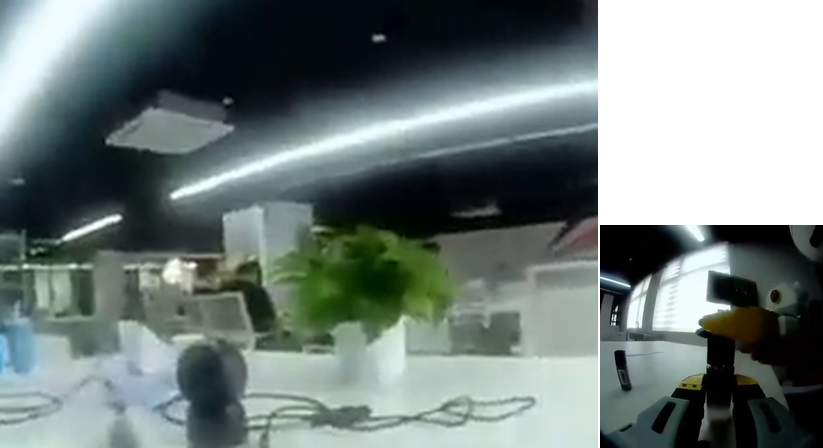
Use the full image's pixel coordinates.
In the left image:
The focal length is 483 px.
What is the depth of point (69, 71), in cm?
267.3
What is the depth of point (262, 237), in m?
4.63
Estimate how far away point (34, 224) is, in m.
4.53
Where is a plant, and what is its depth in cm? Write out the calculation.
Position in the image: (360, 290)
Edge pixels: (363, 226), (363, 333)
Size in the image = 333 - 226 = 107 px
True size ≈ 20.5 cm
Distance from the camera = focal length * true size / size in the image = 483 * 20.5 / 107 = 92.5 cm
